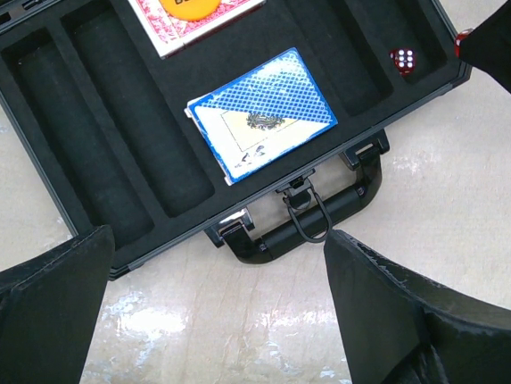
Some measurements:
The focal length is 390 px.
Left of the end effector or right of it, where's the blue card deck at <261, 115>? right
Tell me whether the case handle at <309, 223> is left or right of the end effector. right
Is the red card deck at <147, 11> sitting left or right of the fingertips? left
